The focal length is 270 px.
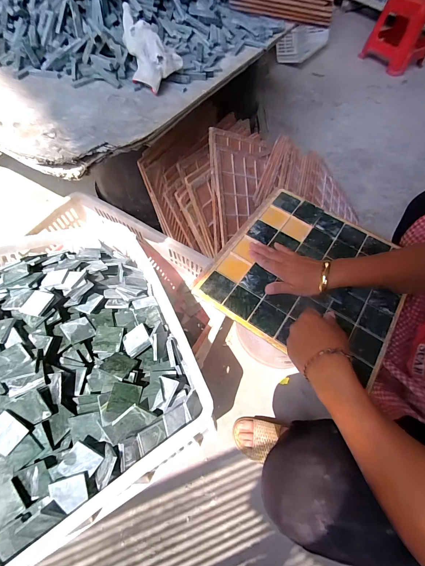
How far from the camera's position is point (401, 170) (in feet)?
3.83

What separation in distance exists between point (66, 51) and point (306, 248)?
2.047 ft

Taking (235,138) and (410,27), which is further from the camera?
(410,27)

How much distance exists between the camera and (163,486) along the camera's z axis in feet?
2.03

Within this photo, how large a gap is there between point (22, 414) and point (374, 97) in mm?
2020

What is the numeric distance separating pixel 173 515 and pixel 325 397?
0.53 meters

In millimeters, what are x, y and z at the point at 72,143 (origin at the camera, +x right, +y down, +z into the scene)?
(-228, -229, 460)

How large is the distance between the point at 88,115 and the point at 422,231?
651mm

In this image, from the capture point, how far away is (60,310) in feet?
1.82

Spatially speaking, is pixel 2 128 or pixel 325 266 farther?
pixel 2 128

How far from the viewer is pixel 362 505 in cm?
26.4

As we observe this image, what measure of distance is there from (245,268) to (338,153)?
105.8 centimetres

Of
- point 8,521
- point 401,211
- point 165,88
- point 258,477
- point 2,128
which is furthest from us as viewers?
point 401,211

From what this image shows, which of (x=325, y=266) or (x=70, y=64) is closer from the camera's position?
(x=325, y=266)

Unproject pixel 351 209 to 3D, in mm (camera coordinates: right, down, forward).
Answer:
(524, -275, 985)

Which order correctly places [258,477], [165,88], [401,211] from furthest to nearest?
[401,211], [258,477], [165,88]

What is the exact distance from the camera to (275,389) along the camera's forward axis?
0.74 meters

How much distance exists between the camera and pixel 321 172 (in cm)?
85.2

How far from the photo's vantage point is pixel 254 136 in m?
0.77

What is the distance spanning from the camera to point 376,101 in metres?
1.45

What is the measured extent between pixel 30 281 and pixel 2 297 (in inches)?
2.35

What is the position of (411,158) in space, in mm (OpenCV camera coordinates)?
(925, -576, 1199)

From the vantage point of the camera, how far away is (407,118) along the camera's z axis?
1357 mm
